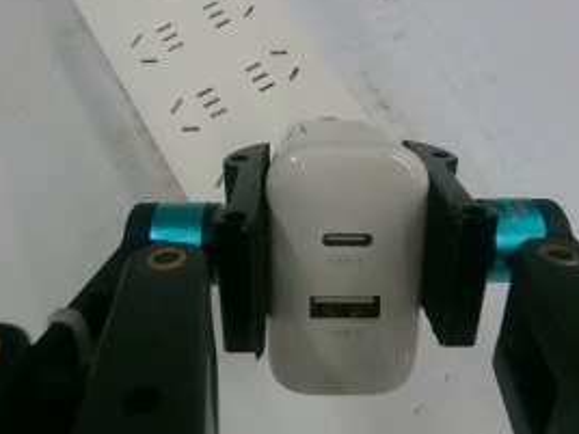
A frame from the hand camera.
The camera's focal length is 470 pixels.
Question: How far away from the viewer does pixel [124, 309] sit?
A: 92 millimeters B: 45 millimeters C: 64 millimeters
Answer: C: 64 millimeters

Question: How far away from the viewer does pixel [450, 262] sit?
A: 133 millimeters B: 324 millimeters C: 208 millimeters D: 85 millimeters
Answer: D: 85 millimeters

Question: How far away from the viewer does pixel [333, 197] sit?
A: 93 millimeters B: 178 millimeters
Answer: A: 93 millimeters

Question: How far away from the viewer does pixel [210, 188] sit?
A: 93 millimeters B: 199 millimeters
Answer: B: 199 millimeters

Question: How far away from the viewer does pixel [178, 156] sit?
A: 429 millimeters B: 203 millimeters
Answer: B: 203 millimeters

